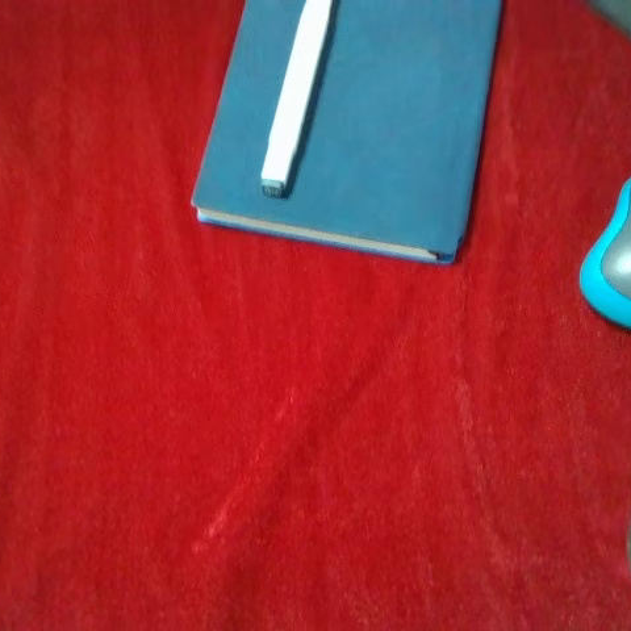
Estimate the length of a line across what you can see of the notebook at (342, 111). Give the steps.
Actual size: about 15.8 cm
Opposite edges: (221, 92), (482, 134)
Size in pixels = sqrt((482 - 221)^2 + (134 - 92)^2) = 264 px
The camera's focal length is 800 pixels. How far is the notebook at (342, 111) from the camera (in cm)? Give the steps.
Depth = focal length * actual size / size in pixels = 800 * 15.8 / 264 = 47.9 cm
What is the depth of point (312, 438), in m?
0.429
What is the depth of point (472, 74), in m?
0.486
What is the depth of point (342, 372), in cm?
44.1
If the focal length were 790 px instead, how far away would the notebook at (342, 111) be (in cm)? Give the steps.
Depth = focal length * actual size / size in pixels = 790 * 15.8 / 264 = 47.3 cm
